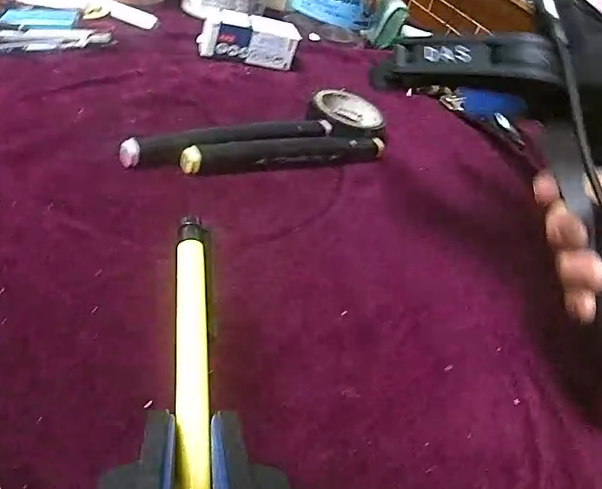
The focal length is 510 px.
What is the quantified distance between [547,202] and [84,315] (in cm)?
22.1

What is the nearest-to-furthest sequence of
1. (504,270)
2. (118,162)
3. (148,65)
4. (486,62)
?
1. (486,62)
2. (118,162)
3. (504,270)
4. (148,65)

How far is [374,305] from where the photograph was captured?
0.828 feet

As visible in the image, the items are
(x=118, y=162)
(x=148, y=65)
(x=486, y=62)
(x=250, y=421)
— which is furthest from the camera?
(x=148, y=65)

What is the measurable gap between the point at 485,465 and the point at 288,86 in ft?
1.03

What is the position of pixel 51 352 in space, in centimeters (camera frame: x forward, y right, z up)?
(17.4, -9.5, -4.1)

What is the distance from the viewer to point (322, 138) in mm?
328

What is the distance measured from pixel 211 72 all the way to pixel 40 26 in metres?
0.15

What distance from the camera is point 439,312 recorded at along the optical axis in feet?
0.87

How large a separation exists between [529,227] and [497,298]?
11.0cm

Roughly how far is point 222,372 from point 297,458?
0.05 m

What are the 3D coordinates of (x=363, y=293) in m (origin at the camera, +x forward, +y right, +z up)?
(0.255, 0.032, -0.024)

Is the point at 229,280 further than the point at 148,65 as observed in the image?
No

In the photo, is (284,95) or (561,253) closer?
(561,253)

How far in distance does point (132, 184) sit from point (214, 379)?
0.402 ft

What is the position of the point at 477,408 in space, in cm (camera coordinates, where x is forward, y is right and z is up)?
(22.6, 8.8, -7.5)

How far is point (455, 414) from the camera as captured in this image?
22.0cm

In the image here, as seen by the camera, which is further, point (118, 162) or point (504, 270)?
point (504, 270)

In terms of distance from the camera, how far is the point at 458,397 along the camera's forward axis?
0.23 m

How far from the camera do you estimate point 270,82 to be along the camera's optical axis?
1.311ft

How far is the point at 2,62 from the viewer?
31.7 centimetres

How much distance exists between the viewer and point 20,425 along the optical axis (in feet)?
0.49

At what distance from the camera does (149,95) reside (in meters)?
0.33
